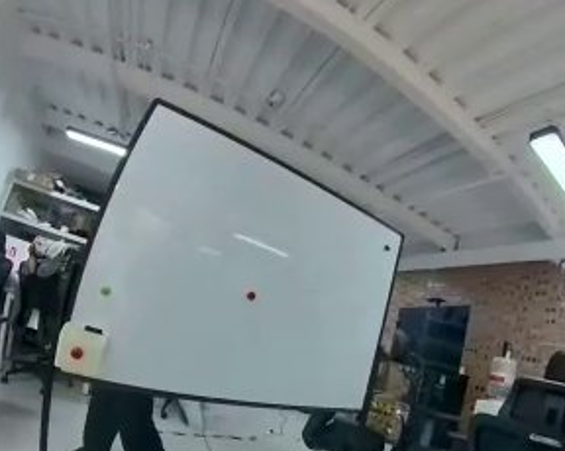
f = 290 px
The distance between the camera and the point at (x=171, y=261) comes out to 3.3 ft.
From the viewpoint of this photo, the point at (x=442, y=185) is 10.1 ft away.
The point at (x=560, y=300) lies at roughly 7.2 ft from the camera.
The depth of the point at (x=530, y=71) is 4.9 ft.
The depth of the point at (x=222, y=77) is 9.2 ft.
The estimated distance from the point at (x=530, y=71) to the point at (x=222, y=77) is 8.1 ft.
